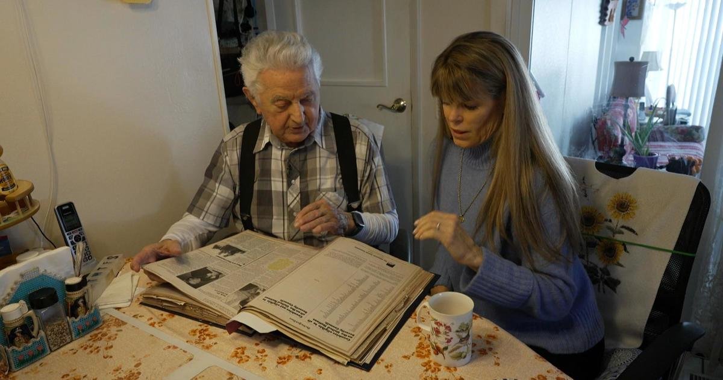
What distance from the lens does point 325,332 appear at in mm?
856

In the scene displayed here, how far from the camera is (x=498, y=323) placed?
3.76 ft

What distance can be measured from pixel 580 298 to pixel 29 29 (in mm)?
1550

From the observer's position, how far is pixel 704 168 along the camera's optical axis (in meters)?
1.41

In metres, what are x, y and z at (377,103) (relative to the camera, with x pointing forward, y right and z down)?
(2.27, 0.08, -0.42)

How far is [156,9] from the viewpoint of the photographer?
1.46m

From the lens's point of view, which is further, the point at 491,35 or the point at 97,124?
the point at 97,124

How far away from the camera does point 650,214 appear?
42.8 inches

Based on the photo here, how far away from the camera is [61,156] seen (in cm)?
132

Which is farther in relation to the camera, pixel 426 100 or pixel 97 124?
pixel 426 100

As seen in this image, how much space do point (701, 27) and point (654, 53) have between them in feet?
0.51

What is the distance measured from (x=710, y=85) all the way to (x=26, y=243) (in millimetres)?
2058

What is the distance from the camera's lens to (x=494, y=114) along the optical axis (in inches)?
43.0

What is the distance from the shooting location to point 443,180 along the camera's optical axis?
136 cm

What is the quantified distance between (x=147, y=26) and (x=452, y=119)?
1.01m

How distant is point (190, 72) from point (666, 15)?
1613mm

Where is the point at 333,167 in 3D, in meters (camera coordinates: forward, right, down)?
(1.48, -0.09, -0.07)

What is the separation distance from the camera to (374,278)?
1.01 m

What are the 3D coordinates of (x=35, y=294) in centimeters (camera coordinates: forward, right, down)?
(89, -62, 20)

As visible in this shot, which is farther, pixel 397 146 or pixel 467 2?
pixel 397 146

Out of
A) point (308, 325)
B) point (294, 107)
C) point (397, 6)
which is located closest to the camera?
point (308, 325)

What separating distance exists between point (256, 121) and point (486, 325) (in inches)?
39.1

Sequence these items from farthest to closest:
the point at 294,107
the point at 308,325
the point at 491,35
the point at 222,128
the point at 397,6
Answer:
the point at 397,6 → the point at 222,128 → the point at 294,107 → the point at 491,35 → the point at 308,325
